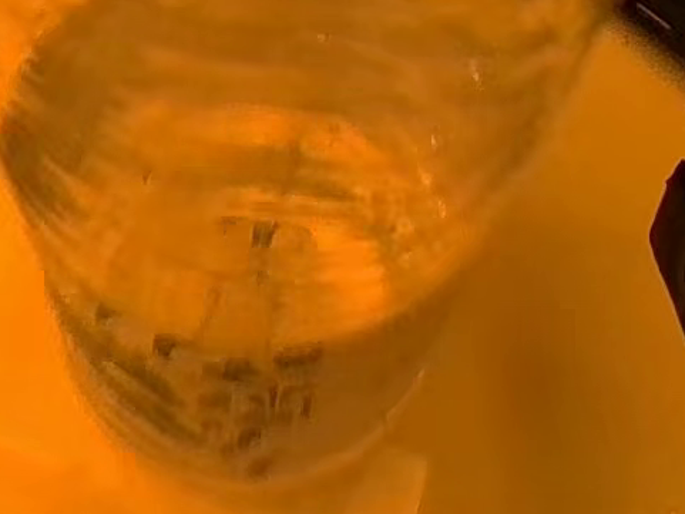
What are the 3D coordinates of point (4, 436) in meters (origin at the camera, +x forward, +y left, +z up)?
(0.157, 0.060, -0.032)

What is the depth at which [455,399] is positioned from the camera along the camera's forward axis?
0.167 meters

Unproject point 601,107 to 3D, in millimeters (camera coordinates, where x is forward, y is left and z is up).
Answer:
(195, -52, 31)

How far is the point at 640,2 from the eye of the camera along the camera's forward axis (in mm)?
199

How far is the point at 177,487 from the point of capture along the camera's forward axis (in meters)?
0.156

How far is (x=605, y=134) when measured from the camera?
193mm

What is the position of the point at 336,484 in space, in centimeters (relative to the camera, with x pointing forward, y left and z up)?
(15.9, 0.2, -3.9)

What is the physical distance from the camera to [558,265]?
17.9 cm

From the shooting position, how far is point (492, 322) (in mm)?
174

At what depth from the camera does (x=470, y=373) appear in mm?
169

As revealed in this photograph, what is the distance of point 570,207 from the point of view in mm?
185

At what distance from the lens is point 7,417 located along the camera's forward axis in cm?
15.9
